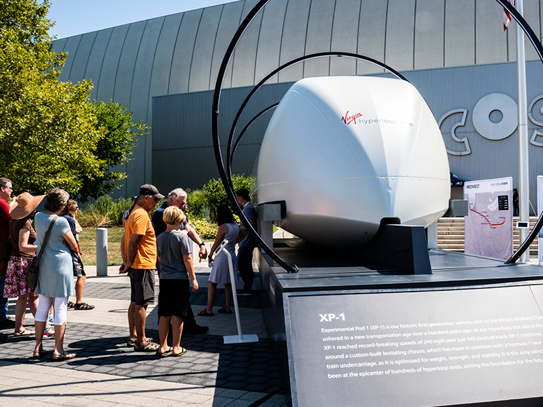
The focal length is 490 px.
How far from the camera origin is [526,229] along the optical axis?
7.93 m

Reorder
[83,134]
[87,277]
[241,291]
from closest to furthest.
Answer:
[241,291] < [87,277] < [83,134]

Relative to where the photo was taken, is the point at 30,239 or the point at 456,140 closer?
the point at 30,239

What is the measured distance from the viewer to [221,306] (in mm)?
8322

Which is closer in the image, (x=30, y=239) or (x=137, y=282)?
(x=137, y=282)

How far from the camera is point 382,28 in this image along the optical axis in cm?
2533

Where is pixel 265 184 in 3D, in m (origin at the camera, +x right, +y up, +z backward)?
(-0.07, 0.24, -6.37)

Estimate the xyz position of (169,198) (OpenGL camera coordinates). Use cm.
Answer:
(-125, 7, -627)

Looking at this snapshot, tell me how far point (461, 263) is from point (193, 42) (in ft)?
92.2

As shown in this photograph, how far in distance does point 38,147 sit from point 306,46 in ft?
54.1

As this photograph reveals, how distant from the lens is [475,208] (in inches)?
330

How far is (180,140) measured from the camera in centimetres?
2913

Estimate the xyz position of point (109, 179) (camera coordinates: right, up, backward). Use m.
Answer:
(-8.32, 1.26, -26.33)

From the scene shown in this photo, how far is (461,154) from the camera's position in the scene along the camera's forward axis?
73.9 feet

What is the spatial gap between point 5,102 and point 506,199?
521 inches

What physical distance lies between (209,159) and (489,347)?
25790 mm

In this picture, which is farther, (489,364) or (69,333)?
(69,333)

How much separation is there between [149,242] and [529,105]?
21.3 m

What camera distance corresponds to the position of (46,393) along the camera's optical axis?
4275mm

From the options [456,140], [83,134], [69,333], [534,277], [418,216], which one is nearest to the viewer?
[534,277]

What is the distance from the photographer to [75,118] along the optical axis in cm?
1665

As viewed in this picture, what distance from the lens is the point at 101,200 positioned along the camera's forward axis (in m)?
24.8

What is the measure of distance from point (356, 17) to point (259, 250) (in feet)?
73.0
